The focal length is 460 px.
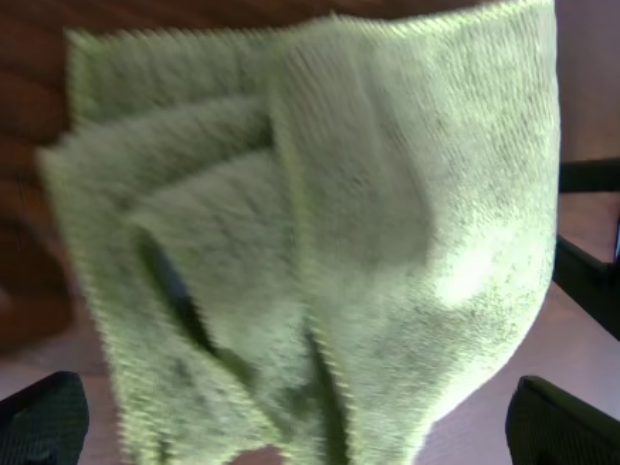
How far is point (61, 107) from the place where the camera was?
10.1cm

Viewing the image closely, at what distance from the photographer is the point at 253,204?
11.1cm

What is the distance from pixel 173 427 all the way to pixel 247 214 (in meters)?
0.06

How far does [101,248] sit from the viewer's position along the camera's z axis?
0.10 m

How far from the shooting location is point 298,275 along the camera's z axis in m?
0.12

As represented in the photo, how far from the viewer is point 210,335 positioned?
0.11 meters

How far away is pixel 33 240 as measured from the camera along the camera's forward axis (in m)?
0.10

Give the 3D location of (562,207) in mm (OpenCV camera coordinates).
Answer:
(147, -14, 273)

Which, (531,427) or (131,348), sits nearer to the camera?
(531,427)

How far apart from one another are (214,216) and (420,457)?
175 millimetres

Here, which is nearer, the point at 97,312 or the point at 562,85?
the point at 97,312

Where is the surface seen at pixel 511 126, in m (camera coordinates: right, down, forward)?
(0.060, -0.032, 0.140)

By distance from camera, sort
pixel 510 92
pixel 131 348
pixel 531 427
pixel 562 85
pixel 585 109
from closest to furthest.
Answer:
1. pixel 531 427
2. pixel 131 348
3. pixel 510 92
4. pixel 562 85
5. pixel 585 109

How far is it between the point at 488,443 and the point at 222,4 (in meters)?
0.26

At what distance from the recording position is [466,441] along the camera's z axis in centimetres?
24.7

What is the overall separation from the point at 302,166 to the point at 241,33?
4.3cm

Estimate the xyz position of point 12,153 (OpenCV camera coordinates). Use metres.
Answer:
(-0.064, -0.017, 0.096)

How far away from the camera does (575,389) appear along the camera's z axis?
33.9 cm

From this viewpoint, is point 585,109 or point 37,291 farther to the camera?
point 585,109

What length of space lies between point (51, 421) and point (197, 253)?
0.04 m

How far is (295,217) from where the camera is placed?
0.376 feet

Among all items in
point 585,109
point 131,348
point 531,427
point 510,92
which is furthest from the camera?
point 585,109

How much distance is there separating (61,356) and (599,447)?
0.11m
